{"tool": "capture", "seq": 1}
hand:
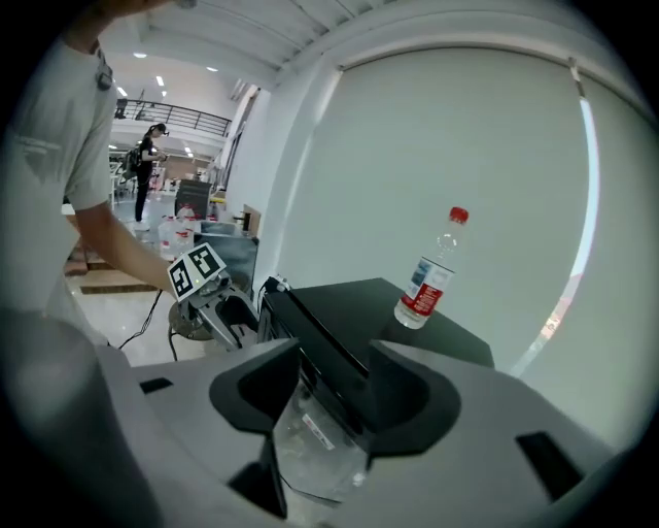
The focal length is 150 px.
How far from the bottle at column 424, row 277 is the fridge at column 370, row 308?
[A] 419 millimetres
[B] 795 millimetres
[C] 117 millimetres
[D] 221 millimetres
C
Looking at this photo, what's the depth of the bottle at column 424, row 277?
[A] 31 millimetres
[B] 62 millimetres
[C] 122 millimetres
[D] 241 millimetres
D
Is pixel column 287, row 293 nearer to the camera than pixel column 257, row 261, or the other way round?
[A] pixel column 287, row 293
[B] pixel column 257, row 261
A
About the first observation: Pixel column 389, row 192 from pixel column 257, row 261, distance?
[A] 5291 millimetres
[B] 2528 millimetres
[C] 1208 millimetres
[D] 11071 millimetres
C
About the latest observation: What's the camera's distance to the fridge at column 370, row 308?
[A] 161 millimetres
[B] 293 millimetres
B
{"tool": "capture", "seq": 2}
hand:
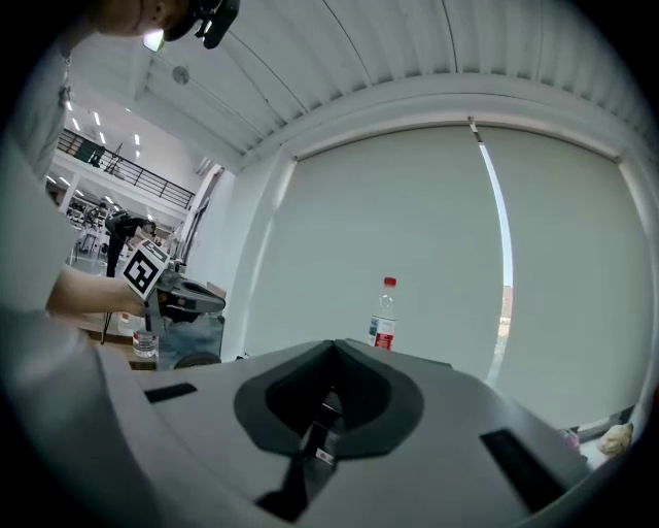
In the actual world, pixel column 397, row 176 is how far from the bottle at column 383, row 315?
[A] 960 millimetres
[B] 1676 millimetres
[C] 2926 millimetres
A
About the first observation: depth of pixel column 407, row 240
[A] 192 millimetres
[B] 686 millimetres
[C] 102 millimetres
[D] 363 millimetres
B
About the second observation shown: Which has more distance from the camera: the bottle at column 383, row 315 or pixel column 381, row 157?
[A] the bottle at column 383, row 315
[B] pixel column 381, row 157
B
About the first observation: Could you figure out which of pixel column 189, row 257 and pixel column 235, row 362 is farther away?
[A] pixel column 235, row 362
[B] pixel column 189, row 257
B
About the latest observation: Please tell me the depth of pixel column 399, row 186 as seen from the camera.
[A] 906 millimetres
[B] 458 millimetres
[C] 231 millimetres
A
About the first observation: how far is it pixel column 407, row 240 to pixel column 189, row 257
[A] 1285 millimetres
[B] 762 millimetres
B
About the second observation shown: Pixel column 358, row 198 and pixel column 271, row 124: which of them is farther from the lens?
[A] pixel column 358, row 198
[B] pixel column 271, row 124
B
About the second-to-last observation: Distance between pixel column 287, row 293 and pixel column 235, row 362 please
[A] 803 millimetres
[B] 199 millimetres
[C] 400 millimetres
B
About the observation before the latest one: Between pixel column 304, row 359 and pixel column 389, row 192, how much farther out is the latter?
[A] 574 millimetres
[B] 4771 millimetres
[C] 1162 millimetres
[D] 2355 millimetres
A
